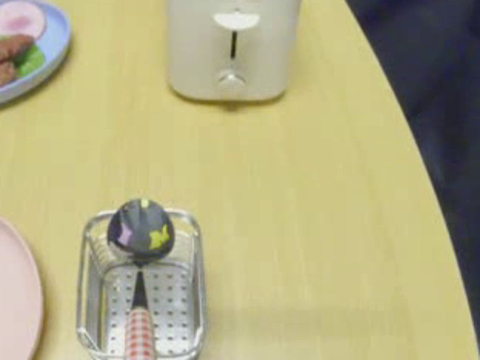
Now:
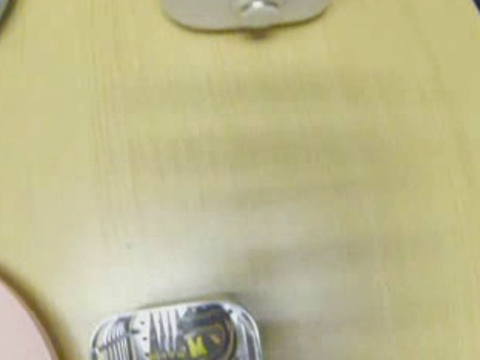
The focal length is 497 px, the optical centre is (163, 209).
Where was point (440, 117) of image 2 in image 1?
[361, 172]
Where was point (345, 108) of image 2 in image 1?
[287, 159]
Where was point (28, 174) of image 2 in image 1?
[48, 174]
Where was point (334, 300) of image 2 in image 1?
[264, 284]
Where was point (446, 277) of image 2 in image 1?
[359, 280]
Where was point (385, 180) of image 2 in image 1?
[312, 208]
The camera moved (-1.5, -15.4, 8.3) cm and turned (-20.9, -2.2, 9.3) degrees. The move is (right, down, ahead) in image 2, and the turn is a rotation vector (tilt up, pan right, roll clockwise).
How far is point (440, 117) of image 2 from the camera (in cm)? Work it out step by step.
Same point in image 1: (361, 172)
Lens distortion: too large to triangulate
Depth by eye ≈ 31.5 cm
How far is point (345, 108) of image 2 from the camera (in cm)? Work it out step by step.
Same point in image 1: (287, 159)
Lens distortion: too large to triangulate
Depth by eye ≈ 32.4 cm
